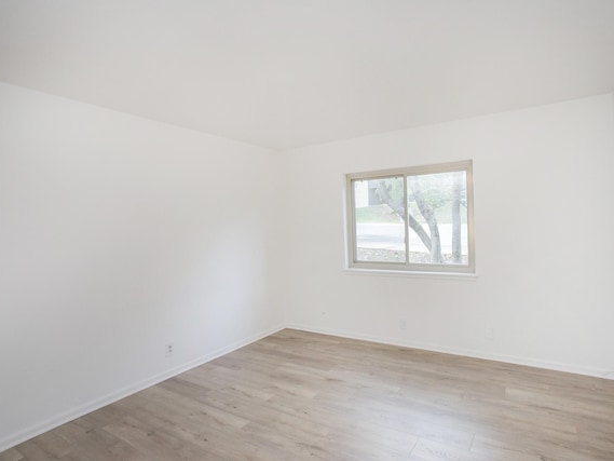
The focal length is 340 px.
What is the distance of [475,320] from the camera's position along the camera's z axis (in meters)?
3.42

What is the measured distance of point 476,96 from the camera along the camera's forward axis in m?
2.79

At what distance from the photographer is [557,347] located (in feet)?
9.95

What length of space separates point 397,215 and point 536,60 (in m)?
2.14

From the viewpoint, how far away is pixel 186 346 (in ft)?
11.6

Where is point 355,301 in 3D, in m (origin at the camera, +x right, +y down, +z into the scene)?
(0.60, 0.88, 4.20)

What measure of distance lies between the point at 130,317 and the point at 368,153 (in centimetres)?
299

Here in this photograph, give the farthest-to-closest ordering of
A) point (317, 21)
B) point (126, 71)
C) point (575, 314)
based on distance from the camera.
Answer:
point (575, 314) → point (126, 71) → point (317, 21)

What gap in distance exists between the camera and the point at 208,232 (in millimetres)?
3785

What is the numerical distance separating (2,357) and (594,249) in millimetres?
4568

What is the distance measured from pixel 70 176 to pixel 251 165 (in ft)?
6.60

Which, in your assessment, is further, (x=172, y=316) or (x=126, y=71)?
(x=172, y=316)

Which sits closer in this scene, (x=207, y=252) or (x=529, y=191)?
(x=529, y=191)

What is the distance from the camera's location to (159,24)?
5.72ft

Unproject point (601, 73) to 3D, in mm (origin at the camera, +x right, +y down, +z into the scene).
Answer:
(2115, -1122, 2377)

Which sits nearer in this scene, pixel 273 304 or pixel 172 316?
pixel 172 316

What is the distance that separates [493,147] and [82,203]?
3.68 meters

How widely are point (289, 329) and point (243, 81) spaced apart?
3271mm

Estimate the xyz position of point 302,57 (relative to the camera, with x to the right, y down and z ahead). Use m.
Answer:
(-0.02, -1.06, 2.12)

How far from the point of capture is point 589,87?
2634 millimetres

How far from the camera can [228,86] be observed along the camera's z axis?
2533mm

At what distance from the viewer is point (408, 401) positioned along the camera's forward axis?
2.66 m

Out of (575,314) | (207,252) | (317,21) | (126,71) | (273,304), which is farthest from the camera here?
(273,304)
